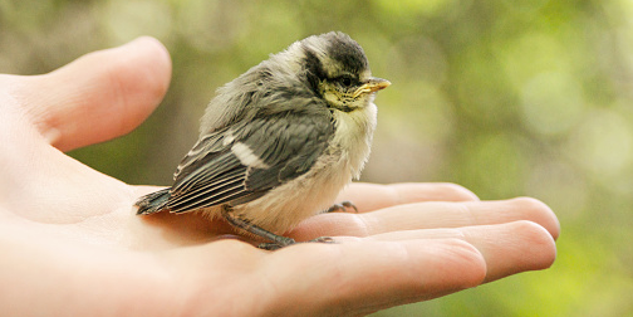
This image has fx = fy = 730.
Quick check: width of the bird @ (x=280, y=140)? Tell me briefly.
The real width of the bird @ (x=280, y=140) is roughly 52 mm.

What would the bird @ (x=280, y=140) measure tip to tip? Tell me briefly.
Based on the photo, the length of the bird @ (x=280, y=140) is estimated at 85 mm.

